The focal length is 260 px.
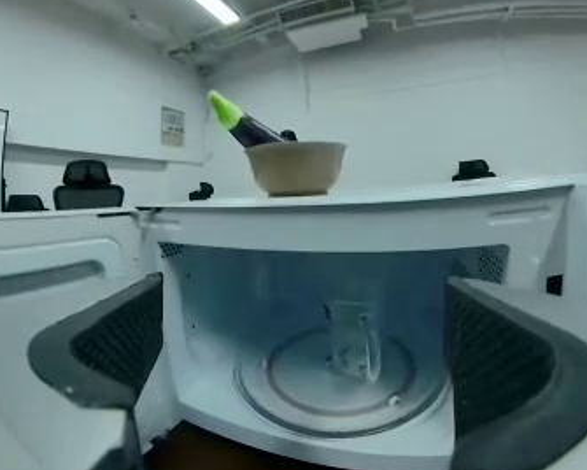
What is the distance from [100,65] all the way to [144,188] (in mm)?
1727

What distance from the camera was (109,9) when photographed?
203.7 centimetres

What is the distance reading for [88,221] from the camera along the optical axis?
20.2cm

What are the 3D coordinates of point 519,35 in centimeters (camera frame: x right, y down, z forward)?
(294.3, -228.6, 207.9)

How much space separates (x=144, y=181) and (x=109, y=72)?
153.5 centimetres

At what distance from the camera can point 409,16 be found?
223.2cm

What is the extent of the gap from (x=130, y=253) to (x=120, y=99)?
3.653 m

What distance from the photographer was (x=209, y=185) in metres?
3.709

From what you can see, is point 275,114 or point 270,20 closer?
point 270,20

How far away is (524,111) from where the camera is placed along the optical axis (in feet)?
7.651

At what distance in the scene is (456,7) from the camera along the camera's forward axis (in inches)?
74.25

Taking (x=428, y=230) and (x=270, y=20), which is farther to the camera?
(x=270, y=20)

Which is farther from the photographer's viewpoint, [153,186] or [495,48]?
[153,186]

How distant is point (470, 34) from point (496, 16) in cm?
47.9

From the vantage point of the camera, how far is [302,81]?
342.2cm

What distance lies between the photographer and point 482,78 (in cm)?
244.6

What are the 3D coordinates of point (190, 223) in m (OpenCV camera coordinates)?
(-0.097, -0.008, 0.245)

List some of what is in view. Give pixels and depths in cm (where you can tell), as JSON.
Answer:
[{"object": "glass turntable", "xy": [274, 386]}, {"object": "cup", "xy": [353, 342]}, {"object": "tan bowl", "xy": [293, 169], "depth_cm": 27.4}]
